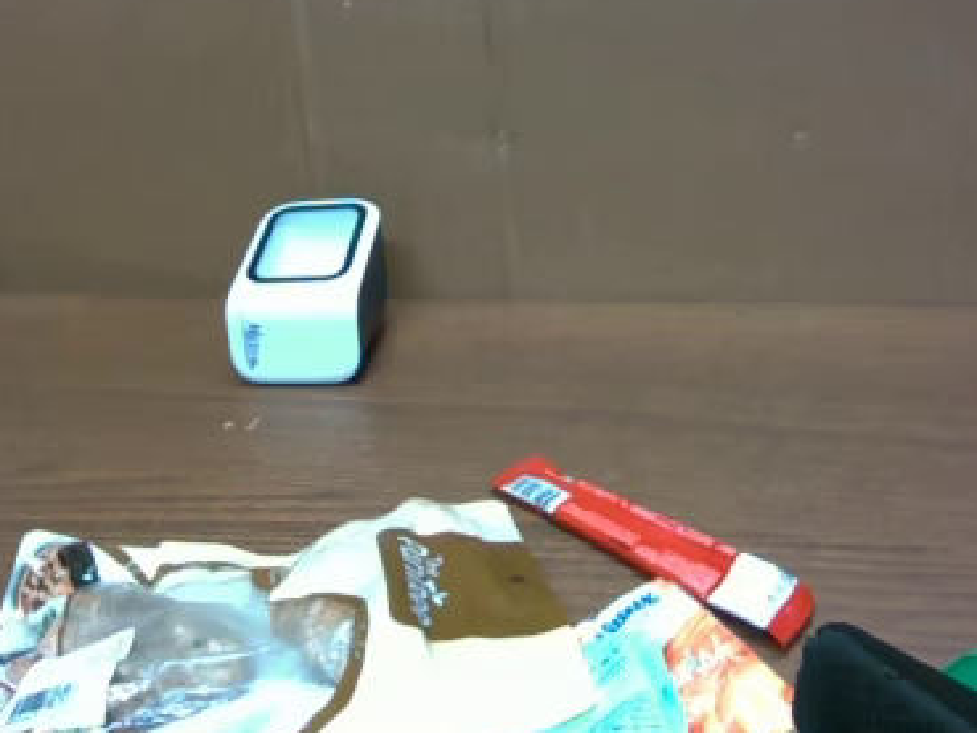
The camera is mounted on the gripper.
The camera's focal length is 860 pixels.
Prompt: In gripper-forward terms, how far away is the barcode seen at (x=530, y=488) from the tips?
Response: 0.285 meters.

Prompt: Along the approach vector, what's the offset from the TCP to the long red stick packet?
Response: 0.204 meters.

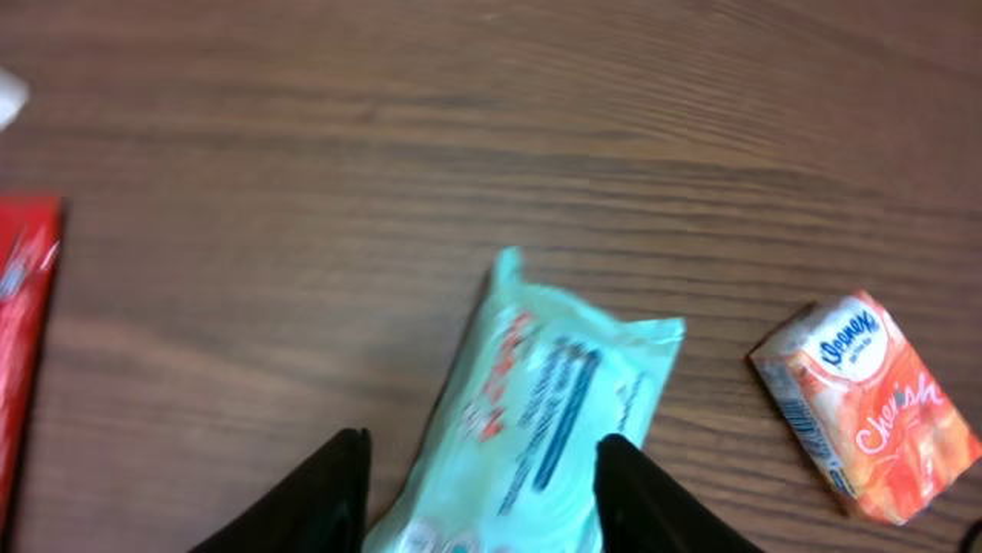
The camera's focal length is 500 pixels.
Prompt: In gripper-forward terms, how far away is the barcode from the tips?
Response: 0.084 meters.

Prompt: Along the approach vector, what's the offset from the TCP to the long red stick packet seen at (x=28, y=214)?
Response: 0.088 meters.

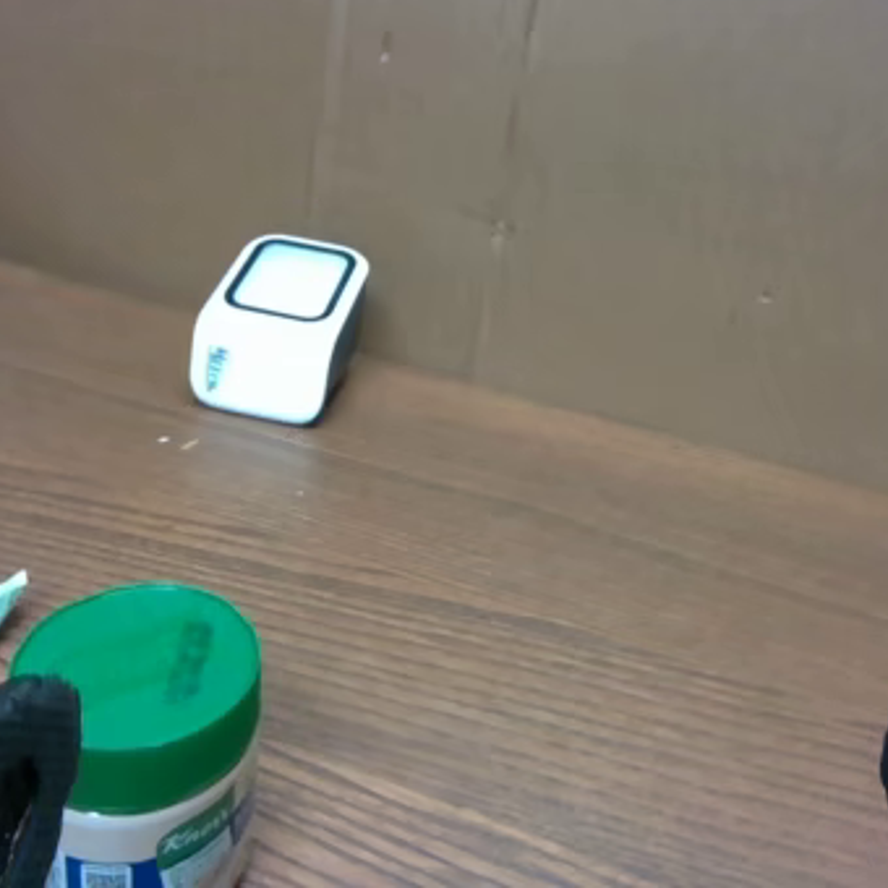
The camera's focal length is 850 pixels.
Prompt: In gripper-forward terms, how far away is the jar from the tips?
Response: 0.119 meters.

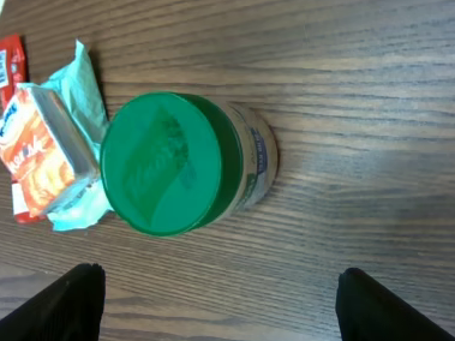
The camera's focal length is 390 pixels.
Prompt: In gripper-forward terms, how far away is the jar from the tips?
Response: 0.079 meters.

